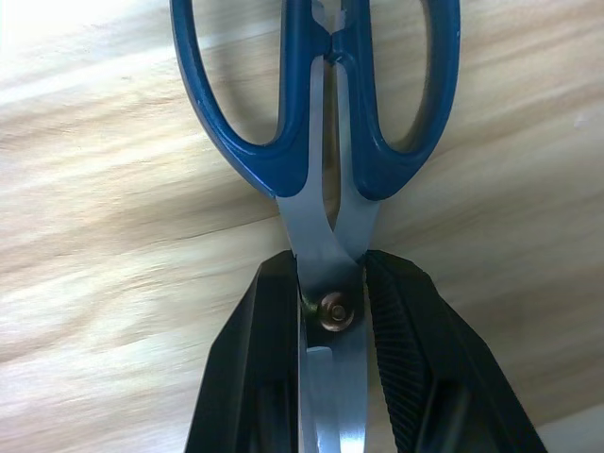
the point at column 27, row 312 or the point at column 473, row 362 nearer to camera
Looks like the point at column 473, row 362.
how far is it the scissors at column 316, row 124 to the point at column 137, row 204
They're about 0.05 meters apart.
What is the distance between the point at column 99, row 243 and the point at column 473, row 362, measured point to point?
Straight line: 0.10 meters.
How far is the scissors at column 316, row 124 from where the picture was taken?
That's 0.09 meters.
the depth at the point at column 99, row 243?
The camera is 0.10 meters from the point at column 99, row 243.
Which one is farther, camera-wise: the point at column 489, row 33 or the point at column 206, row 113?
My answer is the point at column 489, row 33.
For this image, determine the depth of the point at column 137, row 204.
The camera is 0.10 meters from the point at column 137, row 204.
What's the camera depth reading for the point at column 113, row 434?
It's 0.10 meters away.
